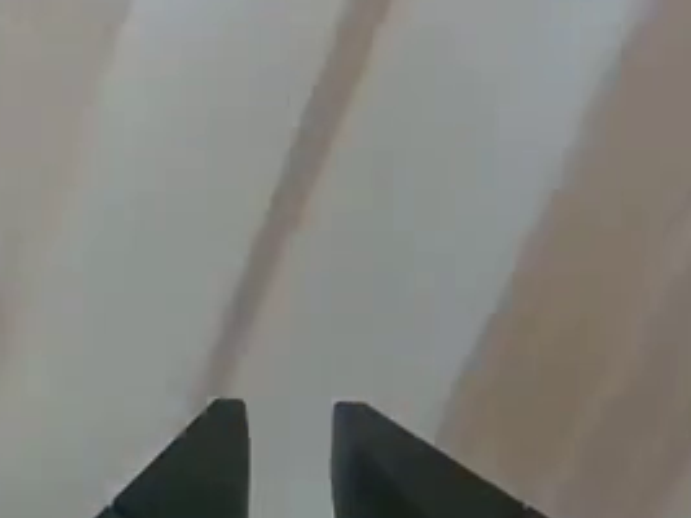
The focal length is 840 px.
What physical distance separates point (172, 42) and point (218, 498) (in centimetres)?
11.0

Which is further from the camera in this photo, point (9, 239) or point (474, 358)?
point (9, 239)

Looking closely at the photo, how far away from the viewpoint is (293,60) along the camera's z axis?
0.503 ft

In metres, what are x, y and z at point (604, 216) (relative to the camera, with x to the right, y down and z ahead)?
(0.039, -0.006, 0.137)

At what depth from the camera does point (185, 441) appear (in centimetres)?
8.9

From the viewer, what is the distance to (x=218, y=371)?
0.524 ft

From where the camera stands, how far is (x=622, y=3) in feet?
0.444

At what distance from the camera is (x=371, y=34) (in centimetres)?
14.8

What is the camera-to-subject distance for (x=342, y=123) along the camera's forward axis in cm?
15.0

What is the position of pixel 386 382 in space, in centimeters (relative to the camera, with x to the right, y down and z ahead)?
(0.7, 2.1, 14.9)

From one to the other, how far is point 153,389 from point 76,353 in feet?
0.067

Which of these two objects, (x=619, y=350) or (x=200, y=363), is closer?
(x=619, y=350)

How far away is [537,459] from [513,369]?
1.5 centimetres

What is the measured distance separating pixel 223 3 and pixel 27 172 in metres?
0.057

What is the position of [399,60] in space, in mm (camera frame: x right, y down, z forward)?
(8, -33, 147)

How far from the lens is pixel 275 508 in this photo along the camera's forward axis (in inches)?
6.15

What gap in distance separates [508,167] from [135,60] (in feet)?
0.247

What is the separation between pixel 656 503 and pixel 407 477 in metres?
0.068

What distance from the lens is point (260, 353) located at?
0.514ft

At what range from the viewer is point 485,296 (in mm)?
143

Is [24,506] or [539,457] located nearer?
[539,457]
